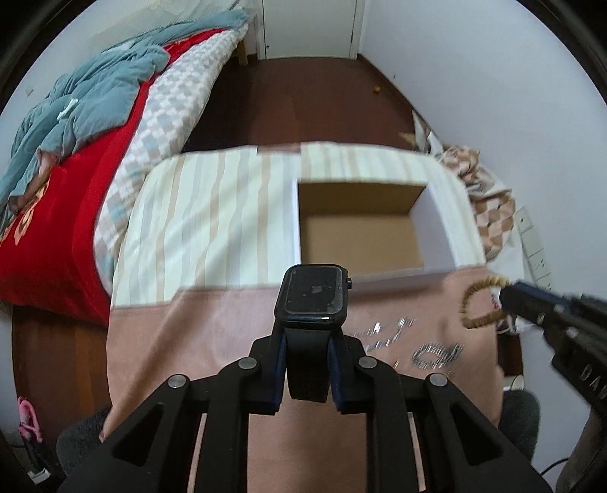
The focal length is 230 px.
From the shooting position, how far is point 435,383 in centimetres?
6.3

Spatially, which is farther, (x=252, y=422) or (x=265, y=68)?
(x=265, y=68)

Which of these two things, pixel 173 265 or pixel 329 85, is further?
pixel 329 85

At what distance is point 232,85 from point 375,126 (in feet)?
3.50

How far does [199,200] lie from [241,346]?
220mm

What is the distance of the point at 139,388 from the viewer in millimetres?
202

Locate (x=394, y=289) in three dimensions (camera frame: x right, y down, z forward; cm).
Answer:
(11.3, 4.1, 27.6)

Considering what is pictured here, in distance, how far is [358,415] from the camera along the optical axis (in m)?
0.22

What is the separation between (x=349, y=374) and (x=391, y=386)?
0.053 ft

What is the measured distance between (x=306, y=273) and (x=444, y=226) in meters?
0.21

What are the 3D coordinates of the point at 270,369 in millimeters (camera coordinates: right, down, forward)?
(-13, 41, 78)

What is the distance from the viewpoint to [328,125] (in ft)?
3.56

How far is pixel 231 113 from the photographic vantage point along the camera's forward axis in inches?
44.16

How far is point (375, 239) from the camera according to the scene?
0.31 meters

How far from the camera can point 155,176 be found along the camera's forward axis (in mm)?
340

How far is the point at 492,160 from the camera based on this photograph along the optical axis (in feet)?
2.17

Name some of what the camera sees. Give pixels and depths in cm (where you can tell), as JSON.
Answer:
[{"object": "bracelet", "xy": [479, 303]}, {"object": "black smartwatch", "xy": [313, 294], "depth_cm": 10.6}, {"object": "open white cardboard box", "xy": [360, 234], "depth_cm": 30.9}, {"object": "pink mat", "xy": [213, 333], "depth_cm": 25.1}, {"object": "striped cloth", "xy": [213, 220], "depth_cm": 30.6}]
